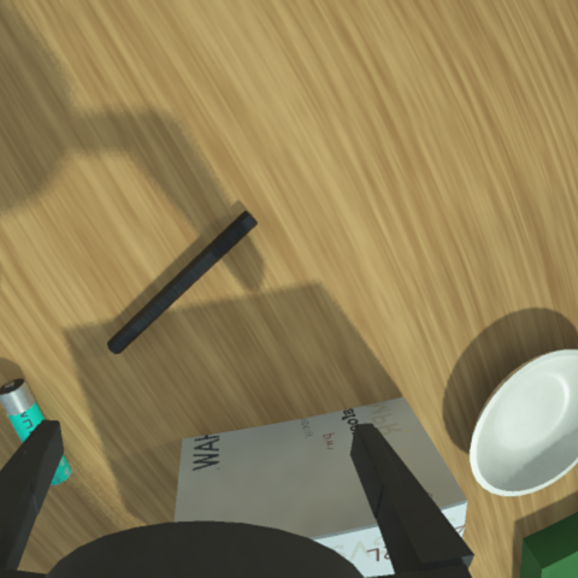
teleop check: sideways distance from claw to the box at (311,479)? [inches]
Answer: right 1.5 inches
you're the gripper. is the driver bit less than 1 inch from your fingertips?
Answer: no
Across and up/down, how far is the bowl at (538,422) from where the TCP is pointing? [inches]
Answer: right 6.5 inches and down 1.4 inches
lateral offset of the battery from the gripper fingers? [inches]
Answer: left 3.0 inches
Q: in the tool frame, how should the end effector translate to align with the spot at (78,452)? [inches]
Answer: left 2.4 inches and down 1.8 inches
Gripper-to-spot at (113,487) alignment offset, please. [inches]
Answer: left 1.8 inches and down 2.6 inches
